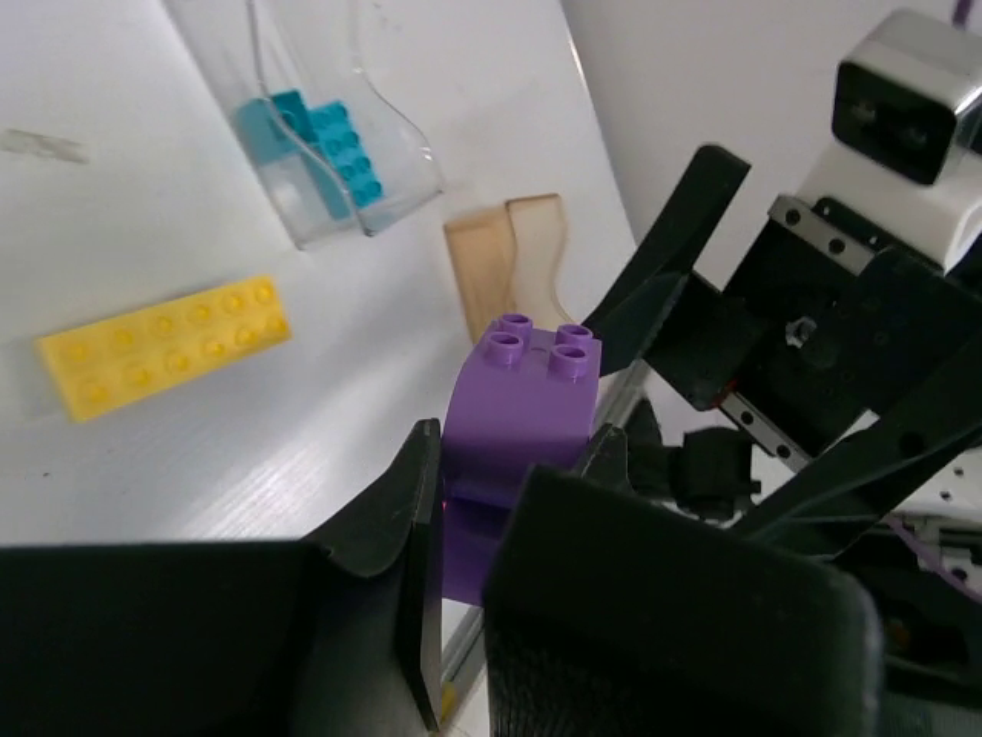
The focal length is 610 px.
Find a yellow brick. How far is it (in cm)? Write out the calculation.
Pixel: (108, 364)
Edges: (55, 382), (276, 298)
Size in pixels = √((276 - 55)² + (382 - 298)²) = 236 px
Real size ≈ 9.1 cm
Depth = focal length × real size / size in pixels = 610 × 9.1 / 236 = 23.5 cm
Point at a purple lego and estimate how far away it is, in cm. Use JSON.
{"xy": [523, 403], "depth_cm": 13.0}
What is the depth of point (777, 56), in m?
0.63
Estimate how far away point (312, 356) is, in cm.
36.4
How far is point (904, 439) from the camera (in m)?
0.18
